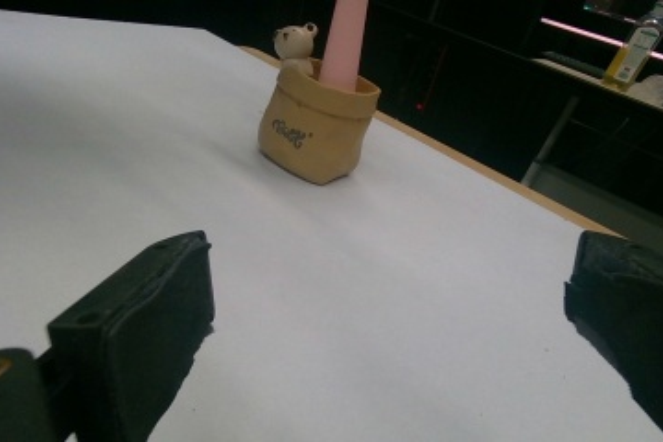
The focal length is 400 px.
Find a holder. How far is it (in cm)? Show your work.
Pixel: (317, 115)
Edge pixels: (269, 104), (361, 138)
Size in the image = √((361 − 269)² + (138 − 104)²) = 98 px
Actual size ≈ 7.5 cm
Distance = focal length × actual size / size in the image = 400 × 7.5 / 98 = 30.6 cm
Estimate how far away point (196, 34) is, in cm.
61.4
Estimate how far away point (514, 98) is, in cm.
161.2
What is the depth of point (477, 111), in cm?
173.9
